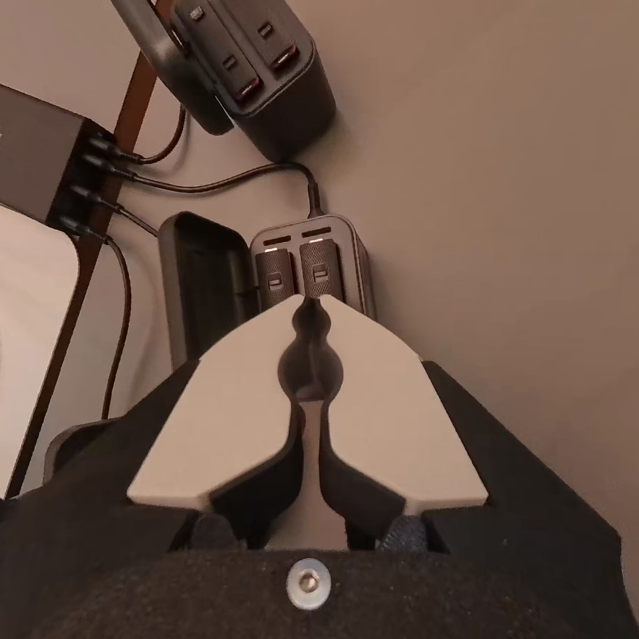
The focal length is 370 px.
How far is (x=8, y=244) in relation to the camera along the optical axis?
0.258 metres

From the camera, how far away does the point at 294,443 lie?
0.074 m

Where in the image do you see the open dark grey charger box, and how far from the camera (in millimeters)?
(356, 268), 151 millimeters

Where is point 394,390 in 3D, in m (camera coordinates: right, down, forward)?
(0.017, 0.017, 0.086)

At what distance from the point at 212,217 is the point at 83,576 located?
0.201m

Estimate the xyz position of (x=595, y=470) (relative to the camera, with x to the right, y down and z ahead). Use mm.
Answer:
(125, 69, 168)

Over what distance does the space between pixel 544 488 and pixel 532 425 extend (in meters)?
0.127

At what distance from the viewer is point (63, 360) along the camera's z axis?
24.7cm

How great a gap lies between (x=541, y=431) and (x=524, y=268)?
0.077 meters

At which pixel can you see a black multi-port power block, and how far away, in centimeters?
(35, 153), 22.7 centimeters

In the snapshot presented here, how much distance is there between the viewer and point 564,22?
182 mm

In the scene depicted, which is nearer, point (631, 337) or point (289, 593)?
point (289, 593)

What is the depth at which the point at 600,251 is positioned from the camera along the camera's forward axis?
0.567ft

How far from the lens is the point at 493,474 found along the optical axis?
0.222 ft

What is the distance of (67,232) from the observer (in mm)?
248

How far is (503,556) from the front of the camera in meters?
0.056

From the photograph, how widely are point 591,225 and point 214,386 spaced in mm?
184
